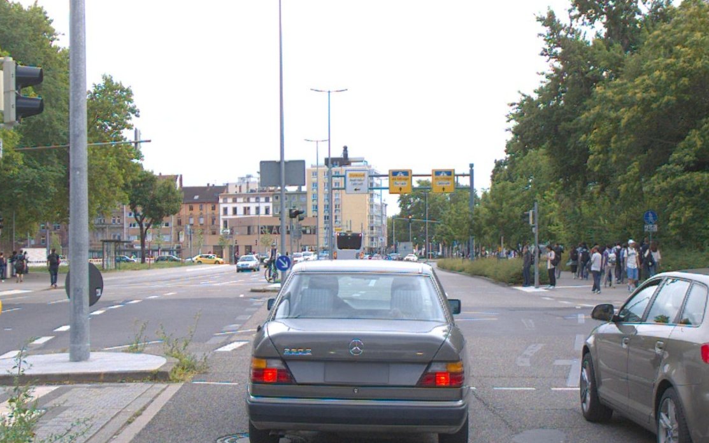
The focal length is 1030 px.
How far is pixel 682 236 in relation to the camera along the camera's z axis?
46.2m

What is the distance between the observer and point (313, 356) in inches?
265

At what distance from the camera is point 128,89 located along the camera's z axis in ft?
236

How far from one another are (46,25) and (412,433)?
65.6m

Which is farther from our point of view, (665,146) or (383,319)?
(665,146)

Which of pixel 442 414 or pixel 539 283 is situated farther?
pixel 539 283

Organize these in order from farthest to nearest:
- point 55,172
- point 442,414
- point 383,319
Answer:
point 55,172, point 383,319, point 442,414

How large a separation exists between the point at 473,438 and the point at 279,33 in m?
33.1

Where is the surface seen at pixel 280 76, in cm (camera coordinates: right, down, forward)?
(-283, -530, 3951)

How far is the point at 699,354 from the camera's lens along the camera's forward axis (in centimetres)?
678

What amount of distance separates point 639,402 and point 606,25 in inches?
2434

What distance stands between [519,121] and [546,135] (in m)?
2.00

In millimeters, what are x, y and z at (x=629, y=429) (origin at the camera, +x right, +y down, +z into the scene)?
(2425, 1751, 9038)

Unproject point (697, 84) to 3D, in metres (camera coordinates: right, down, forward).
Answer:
(15.30, -5.83, 46.09)

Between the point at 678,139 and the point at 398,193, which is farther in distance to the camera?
the point at 398,193

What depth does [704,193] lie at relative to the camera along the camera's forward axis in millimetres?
44006

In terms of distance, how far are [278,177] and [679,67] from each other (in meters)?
18.4

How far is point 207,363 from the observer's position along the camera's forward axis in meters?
13.0

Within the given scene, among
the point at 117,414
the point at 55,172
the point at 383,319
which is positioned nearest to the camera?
the point at 383,319

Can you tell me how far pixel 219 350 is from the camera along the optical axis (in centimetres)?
1598

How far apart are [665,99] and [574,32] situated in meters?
19.0

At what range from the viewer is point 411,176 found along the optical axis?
77.8m

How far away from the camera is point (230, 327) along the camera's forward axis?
20822 mm
